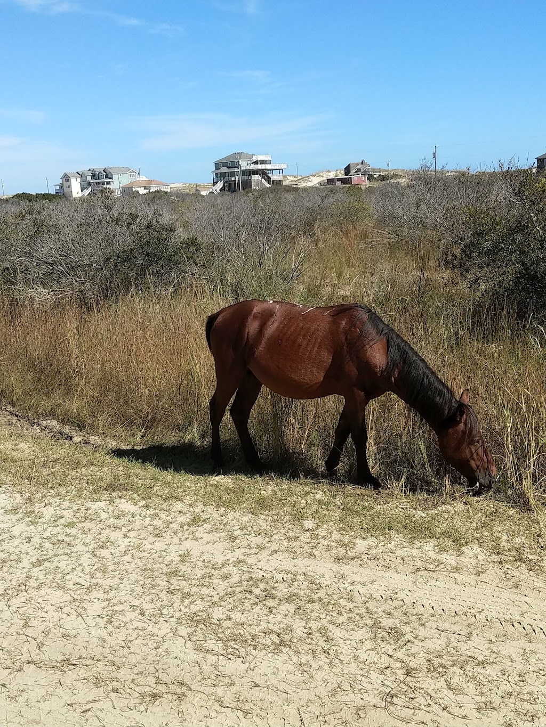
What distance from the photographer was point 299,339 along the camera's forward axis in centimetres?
514

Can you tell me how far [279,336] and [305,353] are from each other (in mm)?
288

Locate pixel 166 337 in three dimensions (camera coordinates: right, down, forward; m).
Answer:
(-1.33, -0.32, 7.66)

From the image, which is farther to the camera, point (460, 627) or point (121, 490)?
point (121, 490)

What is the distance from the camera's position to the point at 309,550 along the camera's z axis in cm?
426

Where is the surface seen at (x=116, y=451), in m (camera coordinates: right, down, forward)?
(-1.58, 0.89, 6.21)

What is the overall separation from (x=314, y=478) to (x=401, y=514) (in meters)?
0.98

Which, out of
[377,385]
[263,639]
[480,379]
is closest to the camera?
[263,639]

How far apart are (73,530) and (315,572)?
192cm

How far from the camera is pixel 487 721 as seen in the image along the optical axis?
107 inches

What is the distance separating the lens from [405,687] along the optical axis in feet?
9.63

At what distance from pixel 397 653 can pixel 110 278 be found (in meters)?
8.68

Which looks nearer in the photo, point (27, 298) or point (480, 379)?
point (480, 379)

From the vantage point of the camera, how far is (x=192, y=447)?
20.6ft

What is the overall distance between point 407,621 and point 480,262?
610 cm

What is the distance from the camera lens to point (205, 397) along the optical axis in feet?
21.9

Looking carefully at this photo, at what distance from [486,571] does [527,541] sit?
51cm

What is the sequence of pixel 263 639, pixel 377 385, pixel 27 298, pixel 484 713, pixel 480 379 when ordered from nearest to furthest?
pixel 484 713, pixel 263 639, pixel 377 385, pixel 480 379, pixel 27 298

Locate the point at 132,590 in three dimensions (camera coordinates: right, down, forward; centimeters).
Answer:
(-87, 142, 384)

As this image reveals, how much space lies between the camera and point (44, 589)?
153 inches

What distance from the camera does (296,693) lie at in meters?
2.92

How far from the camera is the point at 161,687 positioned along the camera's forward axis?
117 inches

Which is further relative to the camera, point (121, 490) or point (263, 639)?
point (121, 490)
